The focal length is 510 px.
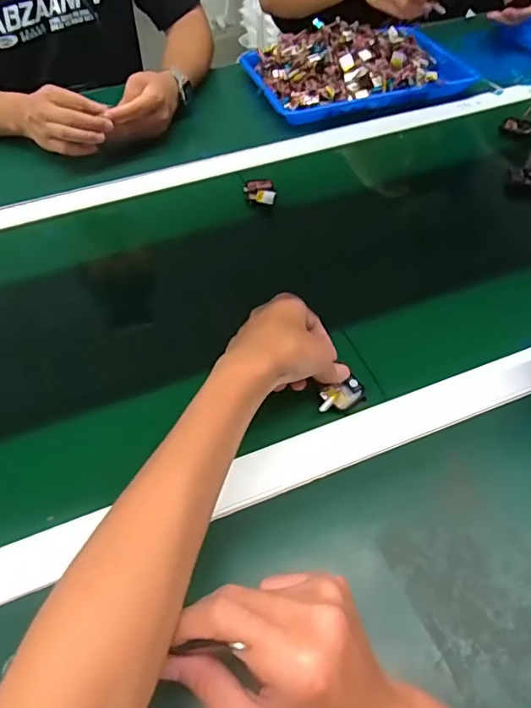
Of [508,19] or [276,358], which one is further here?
[508,19]

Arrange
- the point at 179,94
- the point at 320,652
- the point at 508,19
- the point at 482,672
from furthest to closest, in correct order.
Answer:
the point at 508,19 > the point at 179,94 > the point at 482,672 > the point at 320,652

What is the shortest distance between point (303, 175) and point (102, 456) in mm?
655

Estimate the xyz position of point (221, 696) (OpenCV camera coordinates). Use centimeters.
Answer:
(-2.3, 17.6, 26.1)

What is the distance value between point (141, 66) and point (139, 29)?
57mm

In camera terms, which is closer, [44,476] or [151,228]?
[44,476]

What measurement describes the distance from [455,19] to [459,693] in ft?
4.381

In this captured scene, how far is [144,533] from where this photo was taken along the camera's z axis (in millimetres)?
247

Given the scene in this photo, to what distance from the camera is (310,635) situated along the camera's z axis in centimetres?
24.3

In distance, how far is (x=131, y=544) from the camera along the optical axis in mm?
244

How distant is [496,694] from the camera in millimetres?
314

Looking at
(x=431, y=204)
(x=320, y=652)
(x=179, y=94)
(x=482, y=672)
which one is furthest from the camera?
(x=431, y=204)

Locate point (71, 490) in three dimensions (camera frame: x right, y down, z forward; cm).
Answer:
(-19.7, 13.9, 51.5)

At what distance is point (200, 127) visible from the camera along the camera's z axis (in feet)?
2.544

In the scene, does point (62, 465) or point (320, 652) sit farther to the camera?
point (62, 465)

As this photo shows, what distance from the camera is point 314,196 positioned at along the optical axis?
3.211 feet

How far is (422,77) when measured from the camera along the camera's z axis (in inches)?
32.00

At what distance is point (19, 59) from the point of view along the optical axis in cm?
82.2

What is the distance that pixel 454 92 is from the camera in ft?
2.574

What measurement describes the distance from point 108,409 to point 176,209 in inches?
20.12

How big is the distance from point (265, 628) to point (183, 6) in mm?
993

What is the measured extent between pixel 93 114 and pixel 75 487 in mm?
465

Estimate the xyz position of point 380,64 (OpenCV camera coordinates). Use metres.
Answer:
(0.174, -0.439, 0.769)
